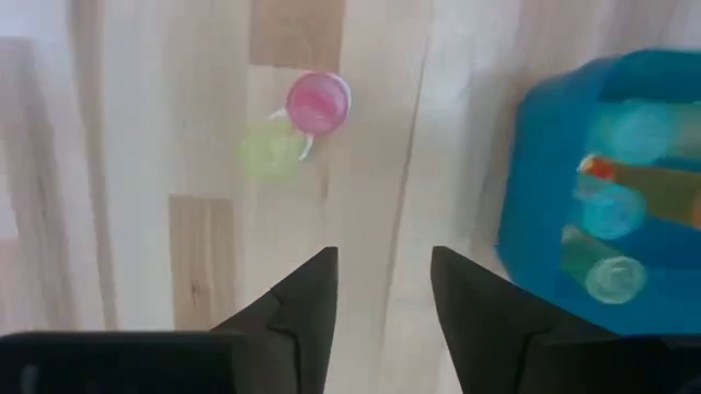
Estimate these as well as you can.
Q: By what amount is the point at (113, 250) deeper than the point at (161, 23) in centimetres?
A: 3.3 cm
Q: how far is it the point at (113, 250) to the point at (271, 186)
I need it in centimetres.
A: 10.1 cm
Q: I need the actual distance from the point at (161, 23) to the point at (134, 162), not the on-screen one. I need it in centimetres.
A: 7.3 cm
